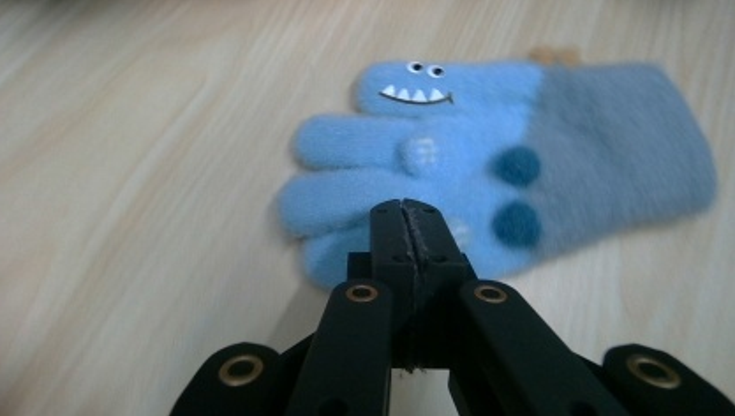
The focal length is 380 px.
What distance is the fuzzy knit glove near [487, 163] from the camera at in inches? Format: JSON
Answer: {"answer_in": 4.8}
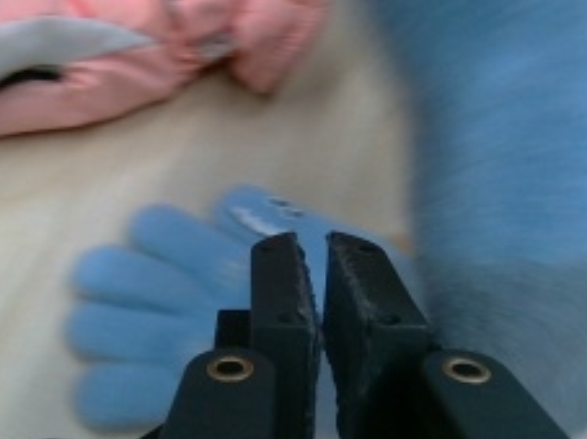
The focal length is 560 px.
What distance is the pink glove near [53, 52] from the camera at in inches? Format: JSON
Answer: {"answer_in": 7.1}
